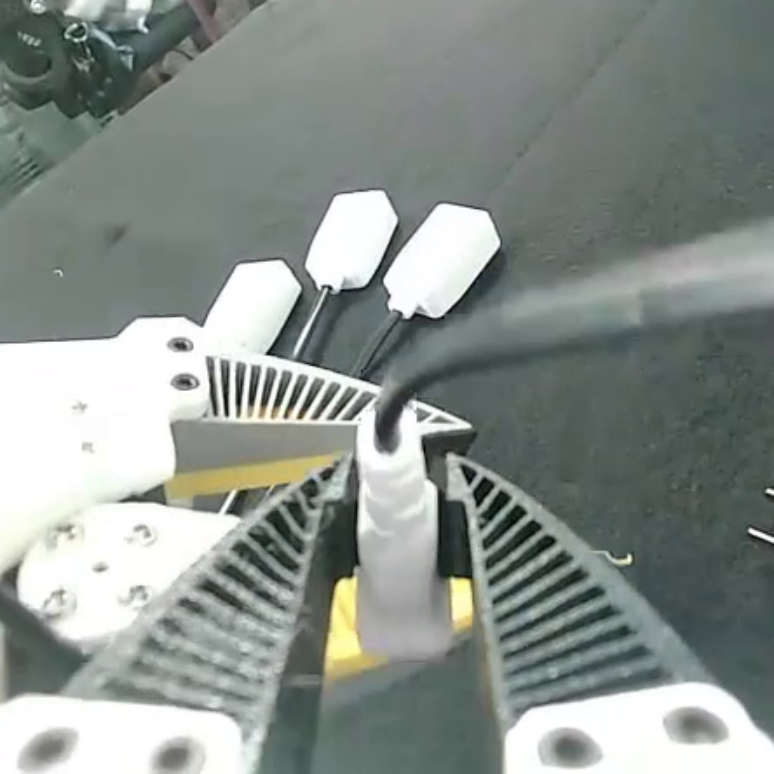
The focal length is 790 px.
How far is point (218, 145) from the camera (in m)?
0.481
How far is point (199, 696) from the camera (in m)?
0.080
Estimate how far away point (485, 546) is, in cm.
10.5
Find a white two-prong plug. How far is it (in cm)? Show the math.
Position in the image: (394, 548)
Endpoints: (398, 420), (405, 660)
Apparent size = √((405 - 398)² + (660 - 420)²) = 240 px
Physical size ≈ 3.5 cm
Depth = focal length · physical size / apparent size = 790 · 3.5 / 240 = 11.5 cm
